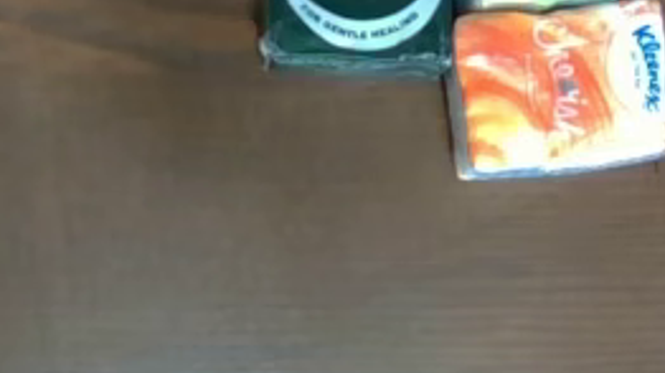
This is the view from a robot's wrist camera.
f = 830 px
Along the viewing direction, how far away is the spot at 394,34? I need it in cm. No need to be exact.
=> 28 centimetres
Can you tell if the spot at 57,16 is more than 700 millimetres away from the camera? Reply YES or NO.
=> NO
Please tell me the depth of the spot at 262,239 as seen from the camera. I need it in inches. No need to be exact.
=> 12 inches
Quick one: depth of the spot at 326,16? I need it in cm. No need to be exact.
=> 28 centimetres
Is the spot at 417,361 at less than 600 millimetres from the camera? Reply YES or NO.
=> YES
